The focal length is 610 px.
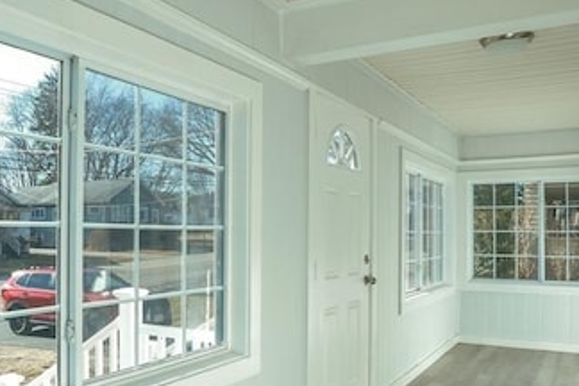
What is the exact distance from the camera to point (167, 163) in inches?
102

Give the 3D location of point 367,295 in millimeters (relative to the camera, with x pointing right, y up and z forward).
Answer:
(570, -768, 4541)

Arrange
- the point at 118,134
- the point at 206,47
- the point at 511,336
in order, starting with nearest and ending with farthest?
the point at 118,134, the point at 206,47, the point at 511,336

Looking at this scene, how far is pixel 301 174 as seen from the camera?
3583 millimetres

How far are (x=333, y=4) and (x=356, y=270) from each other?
6.21ft

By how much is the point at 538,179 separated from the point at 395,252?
2.93 meters

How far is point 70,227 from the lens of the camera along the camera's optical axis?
6.83ft

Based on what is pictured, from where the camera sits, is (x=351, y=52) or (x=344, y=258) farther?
(x=344, y=258)

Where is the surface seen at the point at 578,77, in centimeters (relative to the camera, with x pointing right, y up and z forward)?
(222, 88, 492)

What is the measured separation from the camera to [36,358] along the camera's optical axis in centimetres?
196

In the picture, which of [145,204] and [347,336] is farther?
[347,336]

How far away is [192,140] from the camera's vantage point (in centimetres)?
279

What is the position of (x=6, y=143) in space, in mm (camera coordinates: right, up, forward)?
(-902, 156, 1884)

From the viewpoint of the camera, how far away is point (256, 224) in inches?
120

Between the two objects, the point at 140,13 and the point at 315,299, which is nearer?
the point at 140,13

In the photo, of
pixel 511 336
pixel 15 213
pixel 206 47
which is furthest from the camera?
pixel 511 336

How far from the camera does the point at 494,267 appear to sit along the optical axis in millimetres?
7531

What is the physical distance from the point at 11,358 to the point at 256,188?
4.86ft

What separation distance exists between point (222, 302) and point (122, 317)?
2.39 feet

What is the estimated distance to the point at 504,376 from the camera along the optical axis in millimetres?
5762

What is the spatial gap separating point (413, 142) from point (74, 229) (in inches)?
164

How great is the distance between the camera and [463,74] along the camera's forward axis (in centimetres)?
486

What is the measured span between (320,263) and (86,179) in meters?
1.92
